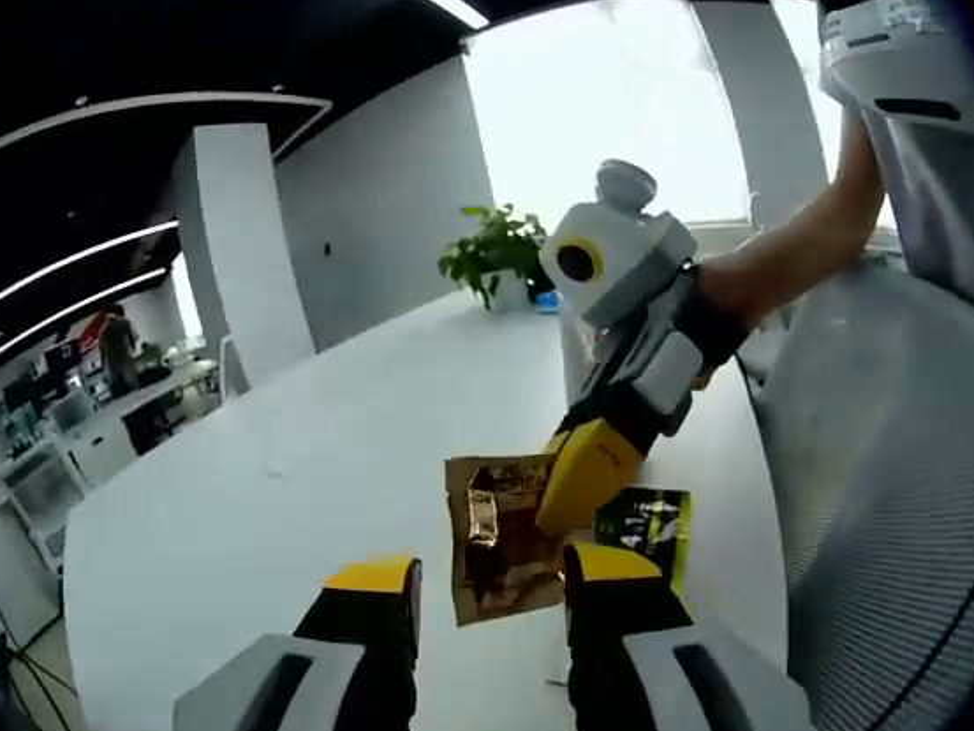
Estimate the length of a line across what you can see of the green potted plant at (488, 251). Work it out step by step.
Real size: about 24.5 cm
Opposite edges: (461, 239), (535, 273)
Size in pixels = sqrt((535 - 461)^2 + (273 - 239)^2) = 81 px
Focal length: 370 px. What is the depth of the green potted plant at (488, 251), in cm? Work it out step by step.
Depth = focal length * real size / size in pixels = 370 * 24.5 / 81 = 111.9 cm
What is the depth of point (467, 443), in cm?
45.4
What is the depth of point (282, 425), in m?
0.639
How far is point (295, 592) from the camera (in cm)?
25.7
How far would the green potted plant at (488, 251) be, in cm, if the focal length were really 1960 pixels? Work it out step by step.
Depth = focal length * real size / size in pixels = 1960 * 24.5 / 81 = 592.8 cm
